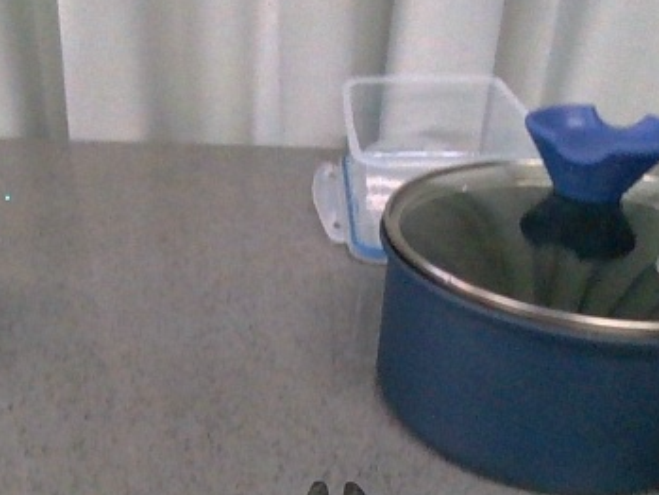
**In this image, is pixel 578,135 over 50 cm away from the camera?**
No.

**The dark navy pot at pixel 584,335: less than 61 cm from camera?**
Yes.

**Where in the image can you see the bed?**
Not in the image.

